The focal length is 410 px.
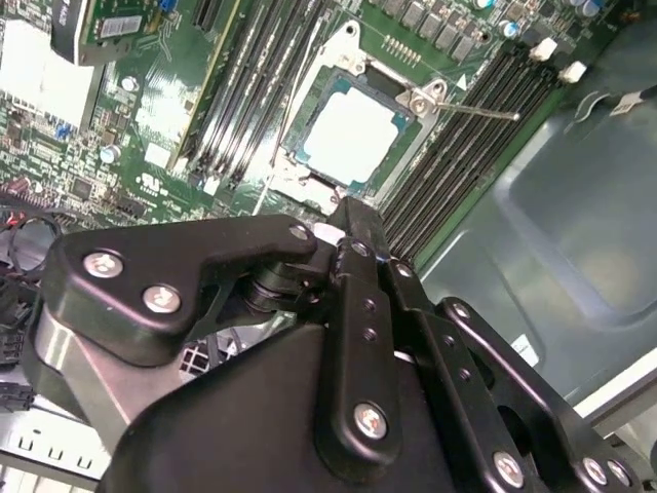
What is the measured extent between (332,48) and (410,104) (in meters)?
0.051

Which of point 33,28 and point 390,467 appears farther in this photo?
point 33,28

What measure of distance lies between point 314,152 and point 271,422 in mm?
191

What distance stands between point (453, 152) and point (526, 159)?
4.3 cm

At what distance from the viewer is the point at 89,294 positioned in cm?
6.2

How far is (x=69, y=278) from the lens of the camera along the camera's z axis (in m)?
0.063

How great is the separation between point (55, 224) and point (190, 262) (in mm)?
234

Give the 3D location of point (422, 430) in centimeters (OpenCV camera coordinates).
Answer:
(1.8, 3.4, 7.5)

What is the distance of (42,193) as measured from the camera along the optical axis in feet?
0.854

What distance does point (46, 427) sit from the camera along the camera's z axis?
25.4 cm

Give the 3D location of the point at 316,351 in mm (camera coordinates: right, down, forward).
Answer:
(-2, 21, 80)

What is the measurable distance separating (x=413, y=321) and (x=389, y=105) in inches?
6.20

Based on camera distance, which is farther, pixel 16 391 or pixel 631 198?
pixel 16 391

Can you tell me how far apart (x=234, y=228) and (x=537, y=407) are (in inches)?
3.29

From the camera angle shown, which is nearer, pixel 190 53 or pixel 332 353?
pixel 332 353

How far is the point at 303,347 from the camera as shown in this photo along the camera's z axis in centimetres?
8.0

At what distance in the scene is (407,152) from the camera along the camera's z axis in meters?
0.241

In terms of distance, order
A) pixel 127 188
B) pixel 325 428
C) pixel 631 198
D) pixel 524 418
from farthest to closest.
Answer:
pixel 127 188, pixel 631 198, pixel 524 418, pixel 325 428

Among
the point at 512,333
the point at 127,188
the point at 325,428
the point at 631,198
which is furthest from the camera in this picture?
the point at 127,188

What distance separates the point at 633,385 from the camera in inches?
4.90

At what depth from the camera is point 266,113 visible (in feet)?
0.756

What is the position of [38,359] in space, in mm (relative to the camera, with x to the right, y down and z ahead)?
(-52, 21, 73)

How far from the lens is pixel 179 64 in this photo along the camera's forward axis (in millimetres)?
219
